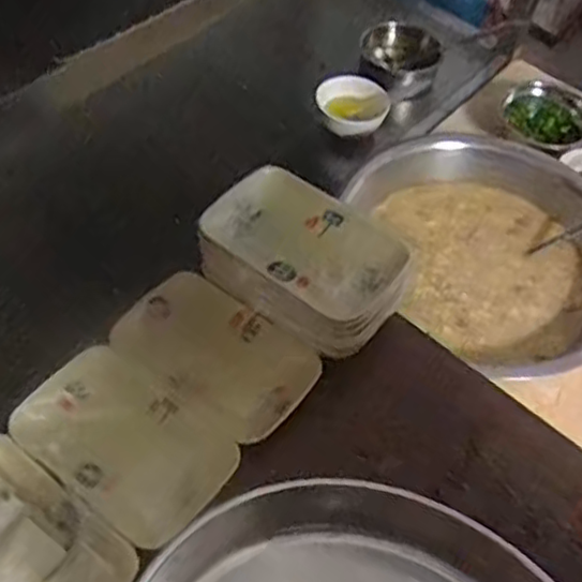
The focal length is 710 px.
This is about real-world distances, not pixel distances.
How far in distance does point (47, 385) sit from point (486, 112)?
78.2cm

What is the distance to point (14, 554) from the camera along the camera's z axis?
551mm

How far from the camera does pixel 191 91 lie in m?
1.020

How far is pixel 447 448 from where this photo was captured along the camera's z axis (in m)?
0.663

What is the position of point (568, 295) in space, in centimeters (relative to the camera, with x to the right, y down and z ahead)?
(34.2, 0.5, 87.4)

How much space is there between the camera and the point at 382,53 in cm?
116.4

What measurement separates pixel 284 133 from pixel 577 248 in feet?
1.497

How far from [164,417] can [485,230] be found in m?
0.504

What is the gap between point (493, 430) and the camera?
0.674m

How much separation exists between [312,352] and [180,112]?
0.494 m

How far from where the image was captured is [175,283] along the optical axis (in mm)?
727

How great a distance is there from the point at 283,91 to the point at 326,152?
115mm

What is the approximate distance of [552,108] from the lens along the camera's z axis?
3.545 ft

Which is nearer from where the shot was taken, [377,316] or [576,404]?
[377,316]

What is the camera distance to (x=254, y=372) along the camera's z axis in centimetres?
68.3

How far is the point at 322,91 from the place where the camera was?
3.672 feet

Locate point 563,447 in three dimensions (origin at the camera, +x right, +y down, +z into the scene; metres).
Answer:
(0.258, 0.148, 0.667)

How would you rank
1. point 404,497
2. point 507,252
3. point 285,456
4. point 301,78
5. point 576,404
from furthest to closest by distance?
point 301,78 → point 507,252 → point 576,404 → point 285,456 → point 404,497

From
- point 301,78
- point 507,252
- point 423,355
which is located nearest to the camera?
point 423,355

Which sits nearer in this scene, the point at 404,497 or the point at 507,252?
the point at 404,497

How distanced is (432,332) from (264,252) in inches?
10.63

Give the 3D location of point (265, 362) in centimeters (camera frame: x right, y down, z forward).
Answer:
(-2.5, 6.9, 68.8)

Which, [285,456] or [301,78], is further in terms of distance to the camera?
[301,78]
